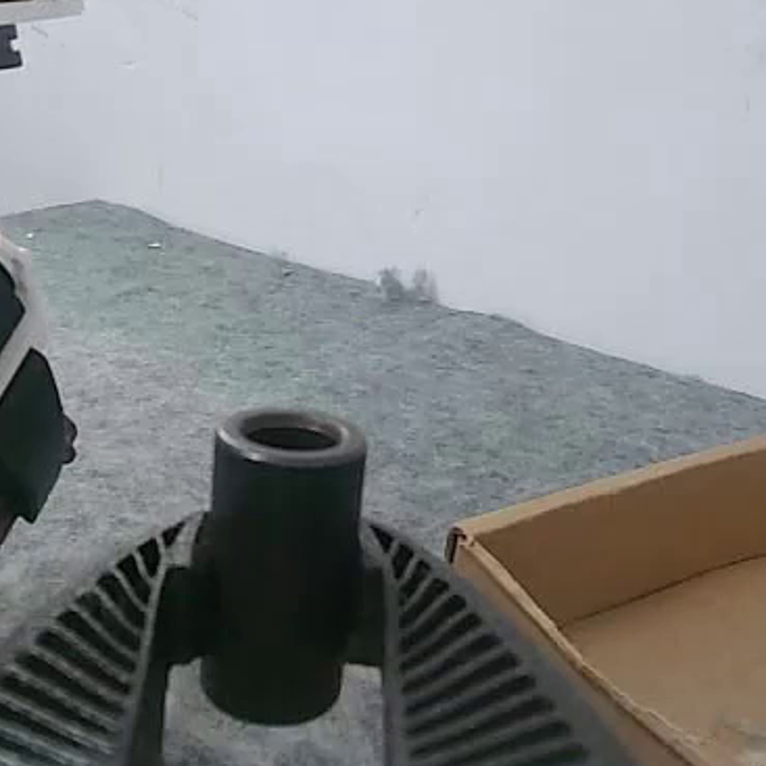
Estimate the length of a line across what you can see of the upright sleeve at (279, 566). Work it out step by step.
Real span ≈ 1.9 cm
Endpoints: (201, 562), (359, 571)
Span in pixels = √((359 − 201)² + (571 − 562)²) = 158 px
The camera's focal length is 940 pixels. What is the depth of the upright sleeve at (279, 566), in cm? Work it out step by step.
Depth = focal length × real span / span in pixels = 940 × 1.9 / 158 = 11.3 cm
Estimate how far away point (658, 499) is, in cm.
28.0
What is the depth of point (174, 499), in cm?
34.2
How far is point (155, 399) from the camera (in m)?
0.43
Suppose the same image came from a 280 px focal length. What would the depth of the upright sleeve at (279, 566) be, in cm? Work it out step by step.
Depth = focal length × real span / span in pixels = 280 × 1.9 / 158 = 3.4 cm
